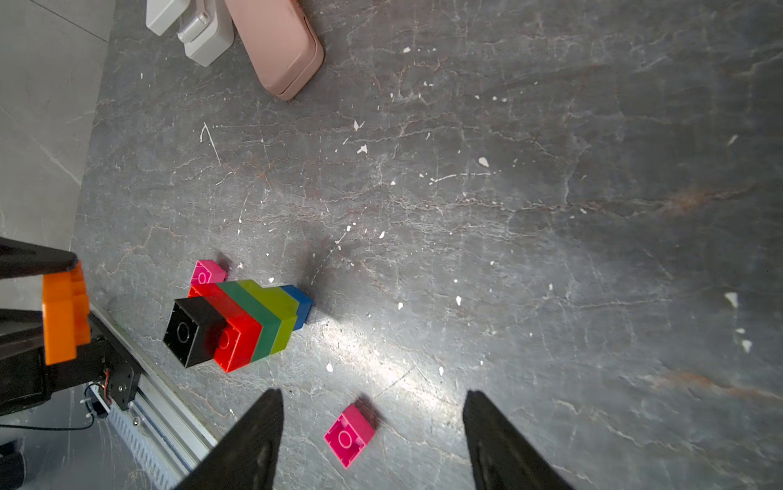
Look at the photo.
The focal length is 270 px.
does the tool need to go right to center on the red block at (237, 322)
(yes/no)

no

which way to nudge the arm for the orange brick at (64, 313), left or right

left

how far do I still have to push forward to be even with the red block at (237, 322)
(Unit: cm) Round it. Leave out the unit.

10

